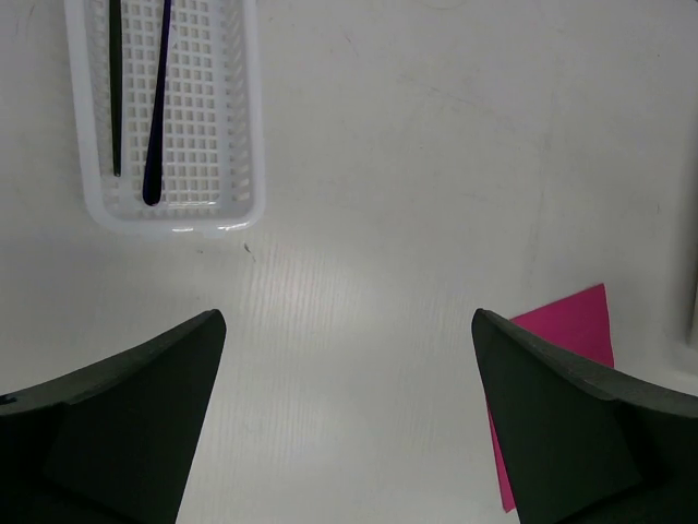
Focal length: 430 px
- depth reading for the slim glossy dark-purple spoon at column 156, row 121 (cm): 28.6
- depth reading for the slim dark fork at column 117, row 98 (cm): 27.5
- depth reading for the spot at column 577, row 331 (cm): 48.8
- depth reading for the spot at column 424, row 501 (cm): 40.6
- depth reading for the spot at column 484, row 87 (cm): 41.1
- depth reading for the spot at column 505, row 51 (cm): 42.1
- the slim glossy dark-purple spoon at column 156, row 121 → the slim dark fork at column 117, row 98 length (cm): 2.6
